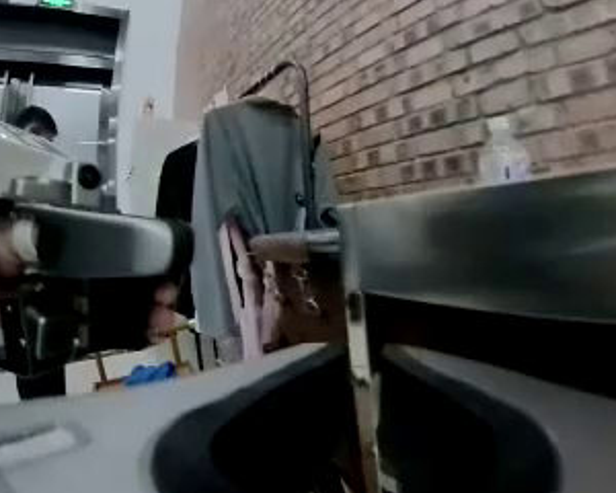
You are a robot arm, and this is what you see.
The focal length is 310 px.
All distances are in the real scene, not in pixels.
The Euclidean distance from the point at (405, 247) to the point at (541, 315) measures 10.6 cm.
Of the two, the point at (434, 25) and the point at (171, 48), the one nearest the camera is the point at (434, 25).
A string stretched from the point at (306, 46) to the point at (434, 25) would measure 58.3 cm.
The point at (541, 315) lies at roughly 14.5 cm from the camera.
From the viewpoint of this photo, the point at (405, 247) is 22.5 cm away.
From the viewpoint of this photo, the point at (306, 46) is 104.7 cm away.
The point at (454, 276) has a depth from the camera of 19.2 cm.
